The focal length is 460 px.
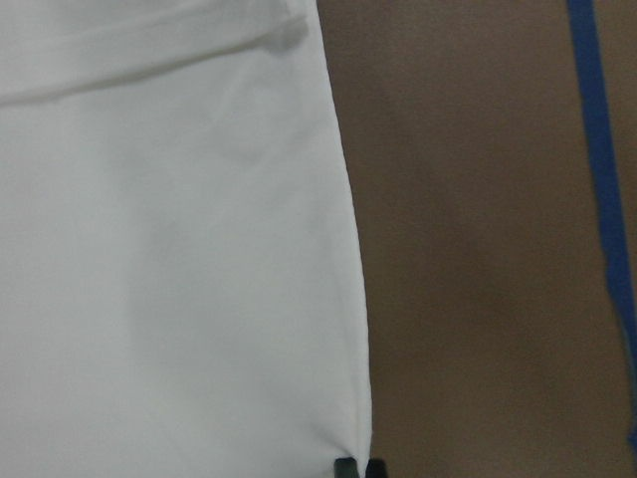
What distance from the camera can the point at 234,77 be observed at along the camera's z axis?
20.2 cm

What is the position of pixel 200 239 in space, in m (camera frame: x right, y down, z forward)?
(-0.054, 0.001, 0.207)

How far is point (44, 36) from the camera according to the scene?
0.688 feet

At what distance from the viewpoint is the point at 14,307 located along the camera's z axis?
218mm

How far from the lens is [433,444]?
0.199 metres

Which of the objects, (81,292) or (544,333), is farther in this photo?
(81,292)

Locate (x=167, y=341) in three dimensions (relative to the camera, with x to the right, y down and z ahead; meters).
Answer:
(-0.070, 0.047, 0.211)

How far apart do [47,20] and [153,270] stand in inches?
4.87

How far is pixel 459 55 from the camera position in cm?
19.1

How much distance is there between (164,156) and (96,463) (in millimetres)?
148

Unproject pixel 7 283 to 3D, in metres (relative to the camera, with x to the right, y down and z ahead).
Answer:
(-0.148, 0.022, 0.218)

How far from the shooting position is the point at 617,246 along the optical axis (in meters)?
0.187

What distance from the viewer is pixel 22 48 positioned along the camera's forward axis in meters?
0.211

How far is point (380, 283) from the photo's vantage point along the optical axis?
0.653 feet

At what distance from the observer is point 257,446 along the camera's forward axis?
201mm

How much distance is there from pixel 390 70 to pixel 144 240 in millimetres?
132

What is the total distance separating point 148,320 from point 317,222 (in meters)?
0.090

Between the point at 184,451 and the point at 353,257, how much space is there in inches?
4.68

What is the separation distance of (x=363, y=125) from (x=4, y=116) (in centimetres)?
16.7
